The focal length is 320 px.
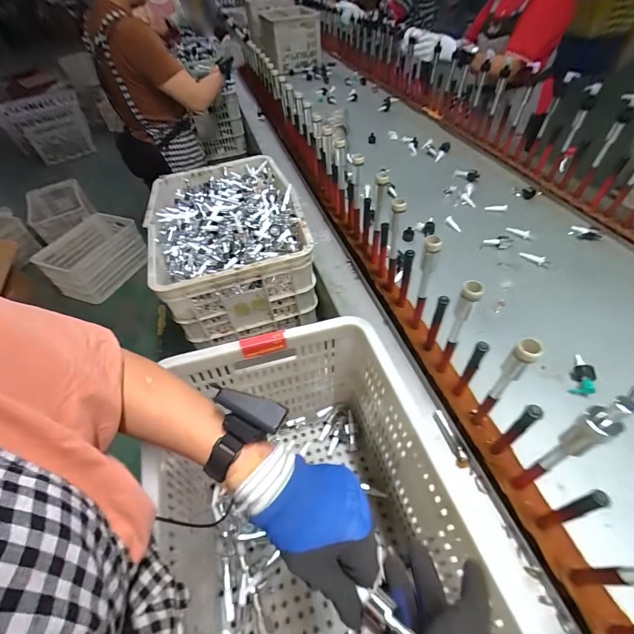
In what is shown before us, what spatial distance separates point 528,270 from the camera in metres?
0.781

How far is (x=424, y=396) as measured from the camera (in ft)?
1.972

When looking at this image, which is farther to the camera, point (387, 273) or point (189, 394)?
point (387, 273)

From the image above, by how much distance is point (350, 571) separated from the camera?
281 millimetres

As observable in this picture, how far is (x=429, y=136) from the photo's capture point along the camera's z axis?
1225 mm

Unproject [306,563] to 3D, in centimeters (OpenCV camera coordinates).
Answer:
(-0.9, 21.1, 27.6)

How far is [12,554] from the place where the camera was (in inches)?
6.00

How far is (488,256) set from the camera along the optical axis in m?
0.815

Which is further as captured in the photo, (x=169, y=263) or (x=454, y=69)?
(x=454, y=69)

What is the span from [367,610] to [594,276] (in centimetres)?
84.4

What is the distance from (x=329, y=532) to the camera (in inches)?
11.20

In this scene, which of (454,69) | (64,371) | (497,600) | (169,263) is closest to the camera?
(64,371)

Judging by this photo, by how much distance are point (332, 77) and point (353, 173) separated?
1091 mm

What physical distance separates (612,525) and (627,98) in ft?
2.963

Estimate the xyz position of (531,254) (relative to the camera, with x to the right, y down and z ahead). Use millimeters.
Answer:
(537, -157, 807)

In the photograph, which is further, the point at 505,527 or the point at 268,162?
the point at 268,162

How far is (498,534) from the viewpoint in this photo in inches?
17.78

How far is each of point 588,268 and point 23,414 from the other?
40.36 inches

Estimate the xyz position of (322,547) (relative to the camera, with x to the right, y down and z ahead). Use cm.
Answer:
(0.5, 19.8, 27.7)

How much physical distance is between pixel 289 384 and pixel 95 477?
0.406m

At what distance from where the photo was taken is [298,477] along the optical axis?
0.318 m

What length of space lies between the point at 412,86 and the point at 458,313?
1474 millimetres

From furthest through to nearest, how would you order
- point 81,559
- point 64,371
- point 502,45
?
point 502,45 → point 64,371 → point 81,559
